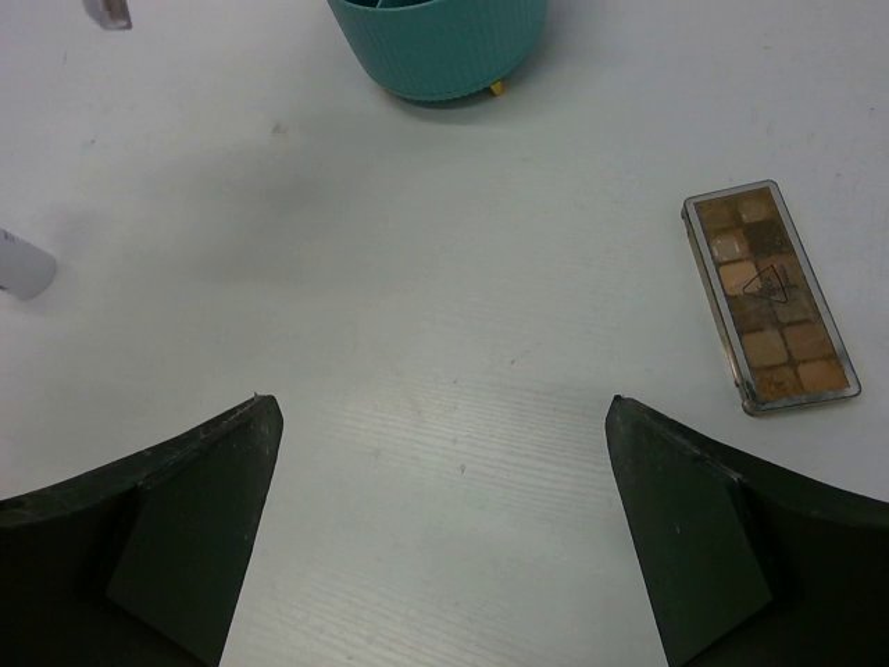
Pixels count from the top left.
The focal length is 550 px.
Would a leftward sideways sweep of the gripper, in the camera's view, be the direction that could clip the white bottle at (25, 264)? yes
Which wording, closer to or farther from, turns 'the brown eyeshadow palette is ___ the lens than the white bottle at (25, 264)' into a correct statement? closer to
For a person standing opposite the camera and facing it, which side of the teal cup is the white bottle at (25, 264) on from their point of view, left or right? right
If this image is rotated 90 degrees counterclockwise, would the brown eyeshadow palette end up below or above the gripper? above
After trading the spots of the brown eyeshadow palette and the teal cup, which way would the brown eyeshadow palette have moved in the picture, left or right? left
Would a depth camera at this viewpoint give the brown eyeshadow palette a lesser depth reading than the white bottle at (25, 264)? yes
